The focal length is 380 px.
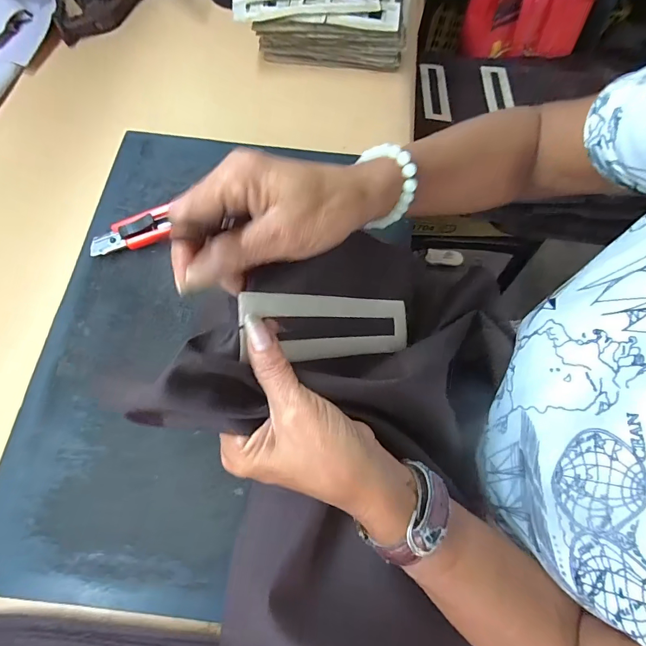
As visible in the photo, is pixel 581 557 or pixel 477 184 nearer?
pixel 581 557

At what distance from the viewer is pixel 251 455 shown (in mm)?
191

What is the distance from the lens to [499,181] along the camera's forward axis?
0.288m

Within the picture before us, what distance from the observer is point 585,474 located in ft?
0.672

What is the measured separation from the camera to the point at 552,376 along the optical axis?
238 millimetres

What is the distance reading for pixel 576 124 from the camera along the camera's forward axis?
27.4cm

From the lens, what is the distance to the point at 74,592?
247 millimetres

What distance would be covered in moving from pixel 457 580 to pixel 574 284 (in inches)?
7.60

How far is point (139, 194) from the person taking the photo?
1.156 ft

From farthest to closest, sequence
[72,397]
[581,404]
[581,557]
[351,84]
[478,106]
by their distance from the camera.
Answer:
[478,106] → [351,84] → [72,397] → [581,404] → [581,557]

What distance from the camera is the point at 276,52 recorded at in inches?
17.36

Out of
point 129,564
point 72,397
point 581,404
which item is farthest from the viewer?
point 72,397

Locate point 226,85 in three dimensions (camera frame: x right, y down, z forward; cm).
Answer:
(-11.3, -27.7, 43.8)

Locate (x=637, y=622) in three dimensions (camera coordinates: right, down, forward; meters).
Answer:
(0.138, 0.131, 0.169)

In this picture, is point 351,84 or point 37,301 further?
point 37,301

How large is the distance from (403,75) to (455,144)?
0.862 ft

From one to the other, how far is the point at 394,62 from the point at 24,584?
1.911ft

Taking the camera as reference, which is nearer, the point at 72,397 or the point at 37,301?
the point at 72,397

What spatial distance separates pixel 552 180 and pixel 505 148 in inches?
2.15

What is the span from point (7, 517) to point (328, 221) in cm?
30.0

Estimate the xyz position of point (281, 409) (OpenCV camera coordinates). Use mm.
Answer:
(-21, 43, 187)

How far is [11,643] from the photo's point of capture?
25.0cm

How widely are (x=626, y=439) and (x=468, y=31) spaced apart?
0.855 m
